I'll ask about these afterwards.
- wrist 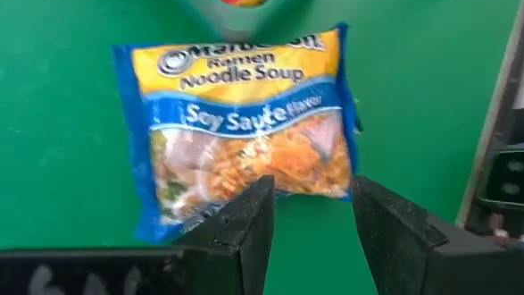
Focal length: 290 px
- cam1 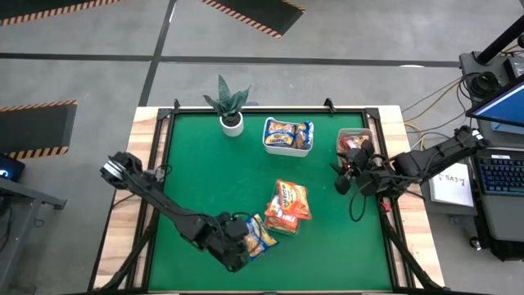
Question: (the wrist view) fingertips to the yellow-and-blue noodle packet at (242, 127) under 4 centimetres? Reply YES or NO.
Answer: NO

